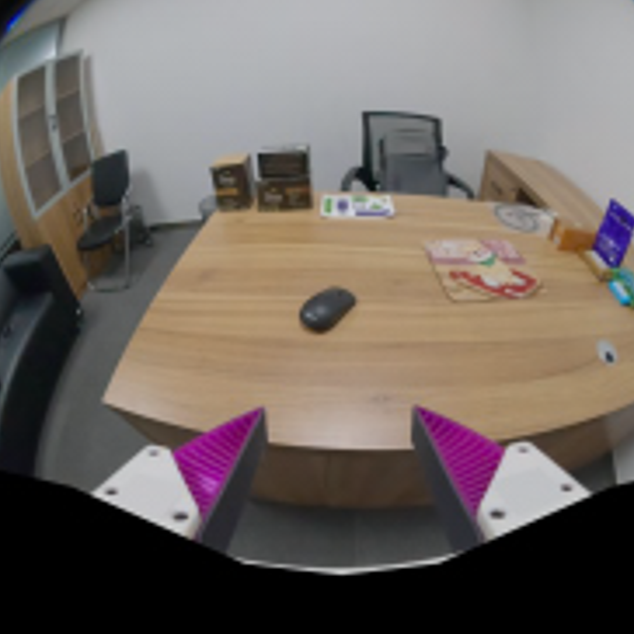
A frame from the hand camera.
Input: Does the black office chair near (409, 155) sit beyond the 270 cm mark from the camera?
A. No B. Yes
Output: A. No
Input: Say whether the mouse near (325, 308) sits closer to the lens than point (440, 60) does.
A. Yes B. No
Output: A. Yes
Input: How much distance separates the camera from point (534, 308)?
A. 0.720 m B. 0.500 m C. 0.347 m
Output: B. 0.500 m
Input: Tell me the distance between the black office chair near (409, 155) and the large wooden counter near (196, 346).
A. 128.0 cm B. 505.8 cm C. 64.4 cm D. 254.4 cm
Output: A. 128.0 cm
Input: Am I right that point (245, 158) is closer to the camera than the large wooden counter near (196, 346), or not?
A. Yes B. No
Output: B. No
